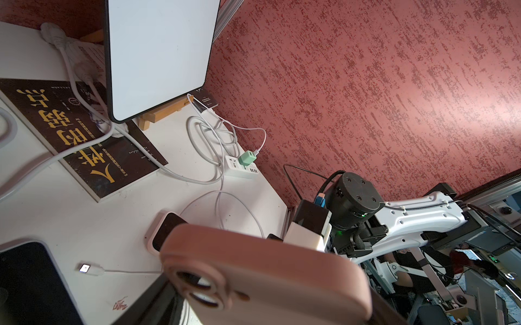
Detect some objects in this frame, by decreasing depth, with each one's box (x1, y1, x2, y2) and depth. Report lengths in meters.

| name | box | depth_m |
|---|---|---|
| green charger | [238, 150, 256, 166] | 0.595 |
| white power strip | [224, 155, 260, 179] | 0.561 |
| white tablet | [104, 0, 220, 123] | 0.347 |
| black smartphone | [147, 212, 187, 255] | 0.332 |
| white usb cable | [78, 263, 163, 276] | 0.232 |

